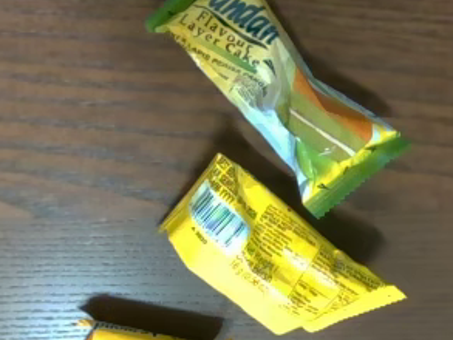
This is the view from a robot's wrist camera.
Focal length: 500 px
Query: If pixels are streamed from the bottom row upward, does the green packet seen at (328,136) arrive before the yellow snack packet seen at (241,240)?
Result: no
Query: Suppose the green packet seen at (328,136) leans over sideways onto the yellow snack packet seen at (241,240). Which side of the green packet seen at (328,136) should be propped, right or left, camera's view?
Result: left
